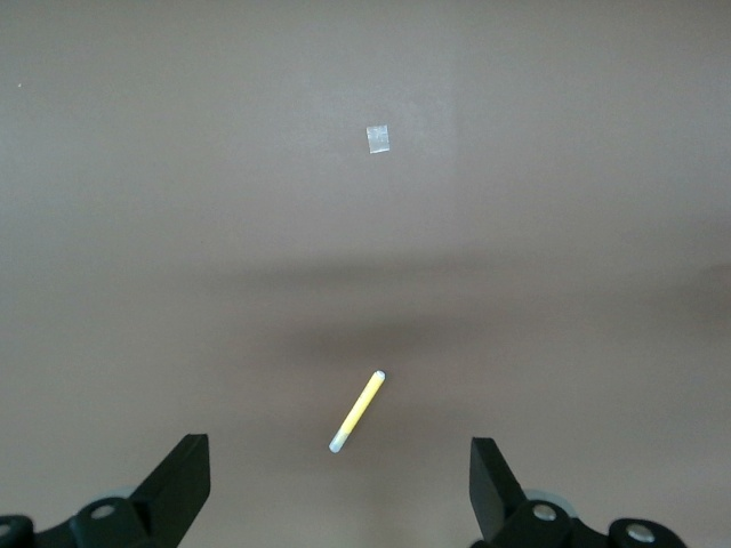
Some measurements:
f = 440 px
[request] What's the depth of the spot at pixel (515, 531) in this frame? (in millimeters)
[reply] 99 mm
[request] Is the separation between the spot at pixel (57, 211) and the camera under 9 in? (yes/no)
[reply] no
